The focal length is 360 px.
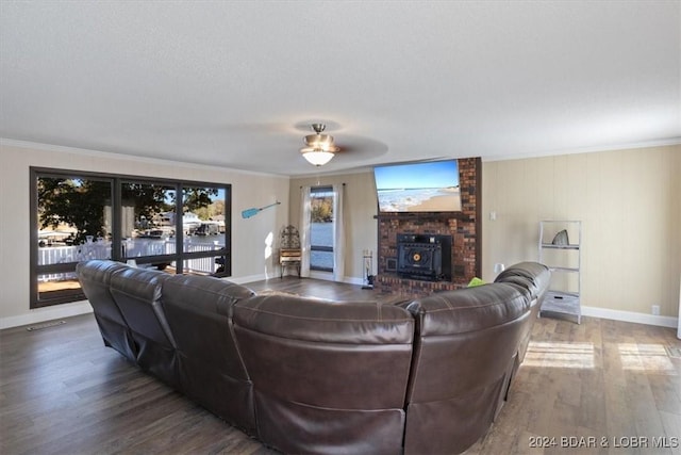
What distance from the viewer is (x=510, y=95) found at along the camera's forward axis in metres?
2.83

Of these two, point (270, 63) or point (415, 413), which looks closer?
point (415, 413)

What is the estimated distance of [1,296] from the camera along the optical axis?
14.3ft

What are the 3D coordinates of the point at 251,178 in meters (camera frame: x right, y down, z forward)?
(-1.86, -1.03, 7.48)

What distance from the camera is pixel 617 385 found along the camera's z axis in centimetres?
290

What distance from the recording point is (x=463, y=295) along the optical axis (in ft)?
6.01

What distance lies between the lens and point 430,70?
2365mm

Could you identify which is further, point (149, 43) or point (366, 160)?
point (366, 160)

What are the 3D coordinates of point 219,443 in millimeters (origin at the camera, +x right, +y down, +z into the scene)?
(-724, 1296, 2141)

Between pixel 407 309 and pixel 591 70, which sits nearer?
pixel 407 309

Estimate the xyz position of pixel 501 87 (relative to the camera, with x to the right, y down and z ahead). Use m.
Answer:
(1.20, -1.04, 2.67)

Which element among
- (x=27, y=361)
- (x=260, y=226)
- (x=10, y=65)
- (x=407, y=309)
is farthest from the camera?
(x=260, y=226)

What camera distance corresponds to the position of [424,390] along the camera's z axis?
178cm

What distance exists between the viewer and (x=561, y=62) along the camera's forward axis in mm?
2234

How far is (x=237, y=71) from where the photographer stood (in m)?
2.39

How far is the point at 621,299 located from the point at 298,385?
196 inches

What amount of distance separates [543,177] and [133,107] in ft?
17.3

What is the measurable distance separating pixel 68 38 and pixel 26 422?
2423mm

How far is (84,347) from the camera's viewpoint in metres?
3.68

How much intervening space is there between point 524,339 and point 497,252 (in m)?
3.50

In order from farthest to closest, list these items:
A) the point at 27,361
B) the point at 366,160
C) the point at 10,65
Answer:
the point at 366,160 → the point at 27,361 → the point at 10,65

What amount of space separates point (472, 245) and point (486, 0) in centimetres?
474

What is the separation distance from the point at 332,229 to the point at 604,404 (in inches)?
225
